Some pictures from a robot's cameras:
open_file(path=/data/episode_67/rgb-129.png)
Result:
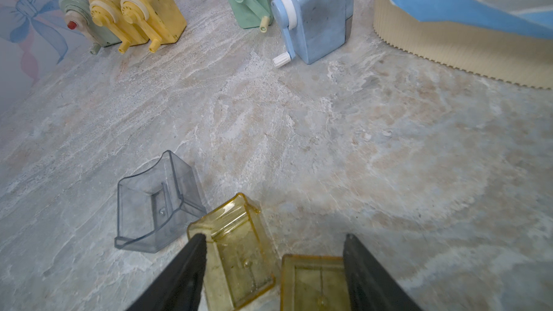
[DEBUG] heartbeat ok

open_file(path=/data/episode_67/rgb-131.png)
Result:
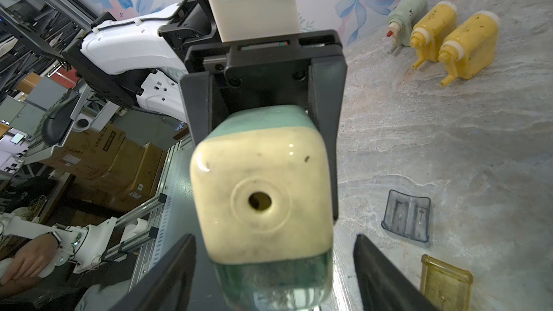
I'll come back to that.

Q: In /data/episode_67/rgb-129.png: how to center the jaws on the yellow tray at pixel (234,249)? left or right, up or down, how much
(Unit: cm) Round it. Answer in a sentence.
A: Lining up the fingers on the yellow tray at pixel (234,249) means moving them 4 cm to the left and 7 cm down.
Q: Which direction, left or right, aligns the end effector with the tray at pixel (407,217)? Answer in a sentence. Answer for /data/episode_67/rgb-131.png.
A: Measured against the claw, the tray at pixel (407,217) lies right.
